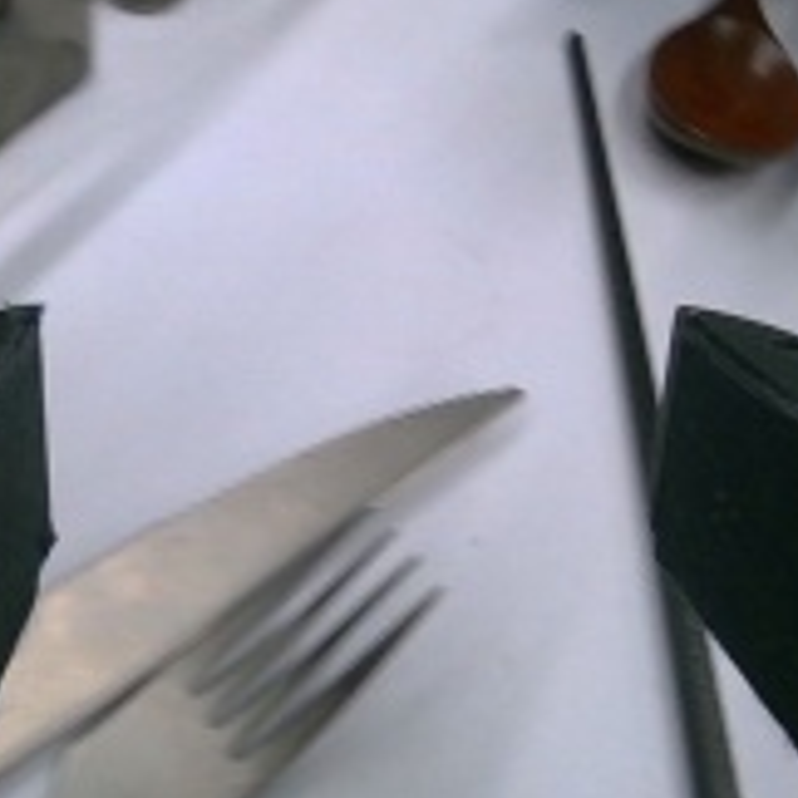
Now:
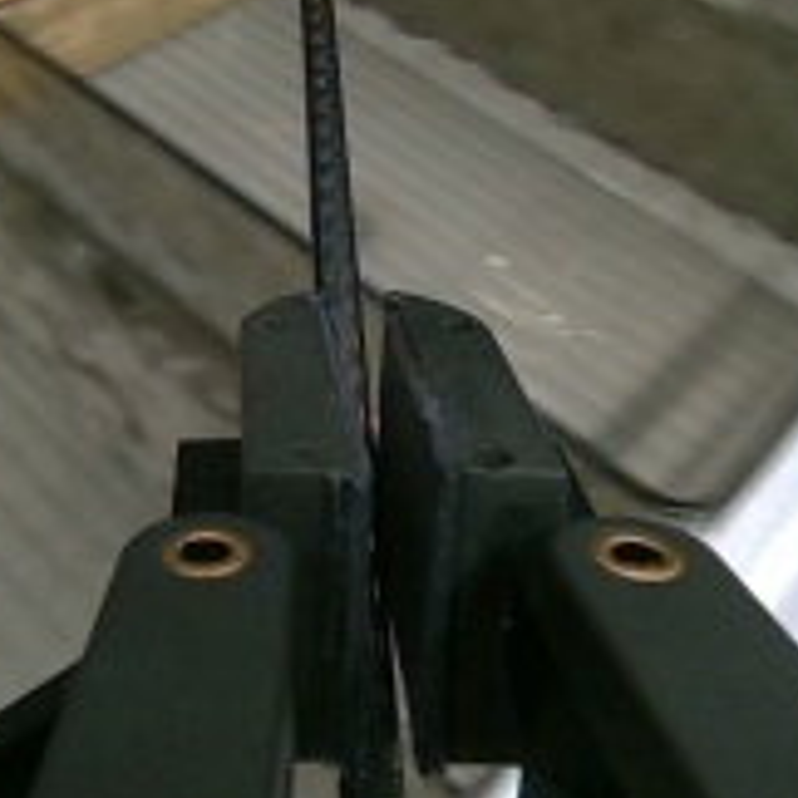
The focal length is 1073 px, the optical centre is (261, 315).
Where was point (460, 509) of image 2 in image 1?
on the gripper
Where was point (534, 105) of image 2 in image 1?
out of view
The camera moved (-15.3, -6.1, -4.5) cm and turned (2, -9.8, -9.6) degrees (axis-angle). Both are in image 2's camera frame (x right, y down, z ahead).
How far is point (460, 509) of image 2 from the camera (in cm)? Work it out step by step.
Same point in image 1: it moves with the camera, so can't triangulate
Estimated depth ≈ 7.7 cm
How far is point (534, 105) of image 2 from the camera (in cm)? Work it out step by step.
Same point in image 1: out of view, so can't triangulate
Estimated depth ≈ 35.1 cm
